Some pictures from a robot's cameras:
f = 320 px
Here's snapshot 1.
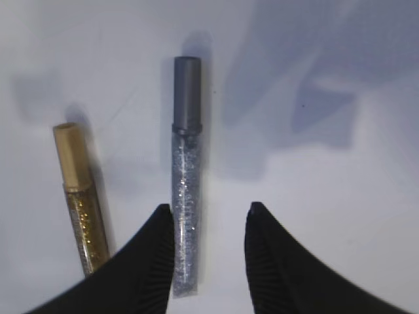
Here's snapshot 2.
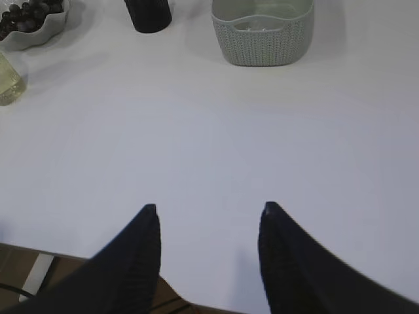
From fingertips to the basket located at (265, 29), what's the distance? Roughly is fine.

Approx. 387 mm.

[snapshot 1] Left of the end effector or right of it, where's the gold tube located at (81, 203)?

Left.

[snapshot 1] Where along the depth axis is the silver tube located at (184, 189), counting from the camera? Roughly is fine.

Approx. 158 mm.

